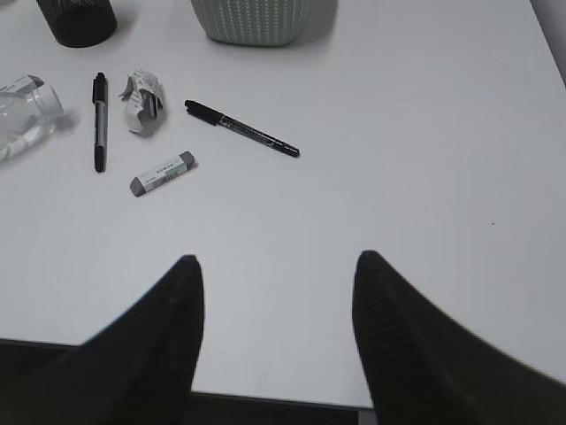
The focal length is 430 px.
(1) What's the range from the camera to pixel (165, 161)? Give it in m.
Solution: Approximately 0.415 m.
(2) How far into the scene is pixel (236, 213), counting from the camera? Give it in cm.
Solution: About 39.3 cm from the camera.
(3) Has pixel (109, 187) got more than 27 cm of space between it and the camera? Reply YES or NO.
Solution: YES
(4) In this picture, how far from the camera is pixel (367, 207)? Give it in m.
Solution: Around 0.395 m.
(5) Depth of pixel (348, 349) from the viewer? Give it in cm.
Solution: Roughly 32.4 cm from the viewpoint.
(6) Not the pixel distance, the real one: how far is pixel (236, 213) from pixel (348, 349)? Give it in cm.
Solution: Somewhere around 15.0 cm.
